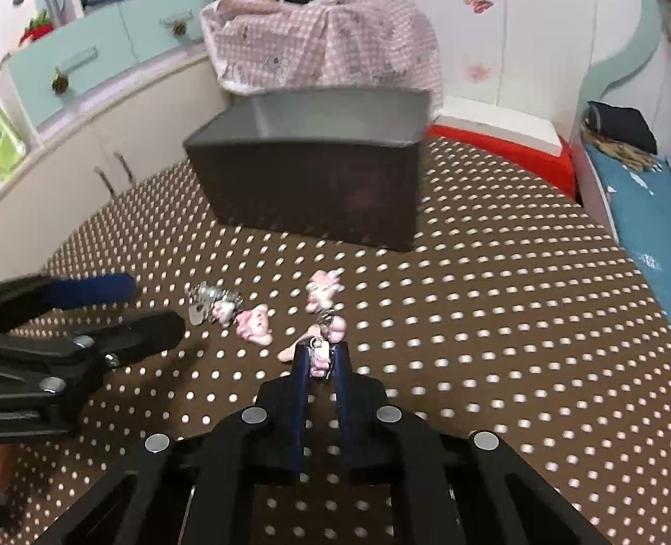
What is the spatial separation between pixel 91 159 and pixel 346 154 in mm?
794

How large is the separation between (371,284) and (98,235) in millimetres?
262

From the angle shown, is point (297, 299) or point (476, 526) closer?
point (476, 526)

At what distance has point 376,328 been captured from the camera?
14.8cm

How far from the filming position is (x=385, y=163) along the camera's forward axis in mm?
138

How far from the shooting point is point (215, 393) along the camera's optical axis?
0.435ft

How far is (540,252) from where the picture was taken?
166 millimetres

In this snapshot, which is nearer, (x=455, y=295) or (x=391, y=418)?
(x=391, y=418)

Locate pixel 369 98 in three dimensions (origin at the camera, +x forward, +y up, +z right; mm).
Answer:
(178, 111, 23)

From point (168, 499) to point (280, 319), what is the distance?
0.365 ft

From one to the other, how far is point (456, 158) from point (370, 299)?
165 mm

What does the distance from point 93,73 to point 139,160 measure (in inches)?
12.88

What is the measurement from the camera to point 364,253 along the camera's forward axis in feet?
0.599

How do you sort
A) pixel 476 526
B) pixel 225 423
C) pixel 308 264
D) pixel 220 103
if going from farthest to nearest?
pixel 220 103, pixel 308 264, pixel 225 423, pixel 476 526

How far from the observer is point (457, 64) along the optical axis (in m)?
1.095

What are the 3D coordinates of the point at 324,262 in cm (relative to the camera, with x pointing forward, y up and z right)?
(18.0, 0.6, -0.7)

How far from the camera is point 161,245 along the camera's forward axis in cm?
21.2

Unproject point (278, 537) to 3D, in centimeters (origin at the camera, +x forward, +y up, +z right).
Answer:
(8.8, -10.3, -2.1)

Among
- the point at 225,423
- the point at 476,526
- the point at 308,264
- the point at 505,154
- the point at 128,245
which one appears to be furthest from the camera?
the point at 505,154

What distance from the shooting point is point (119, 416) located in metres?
0.124

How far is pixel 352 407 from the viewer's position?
0.082 meters

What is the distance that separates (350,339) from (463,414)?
6.4 centimetres

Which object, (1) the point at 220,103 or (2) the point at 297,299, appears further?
(1) the point at 220,103
